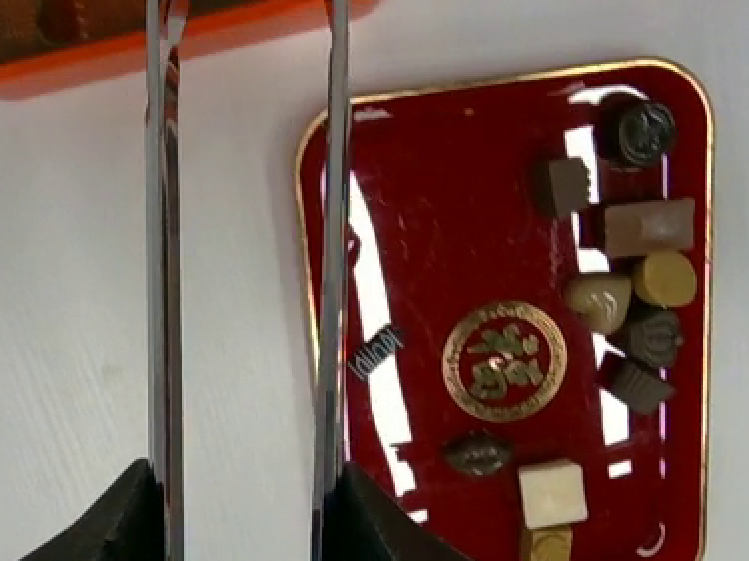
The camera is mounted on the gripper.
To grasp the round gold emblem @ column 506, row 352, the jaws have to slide right.
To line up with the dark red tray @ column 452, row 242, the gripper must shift right.
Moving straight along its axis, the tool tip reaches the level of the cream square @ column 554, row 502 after ten centimetres.
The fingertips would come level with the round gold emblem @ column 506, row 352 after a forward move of fifteen centimetres.
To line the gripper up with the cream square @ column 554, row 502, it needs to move thirteen centimetres to the right.
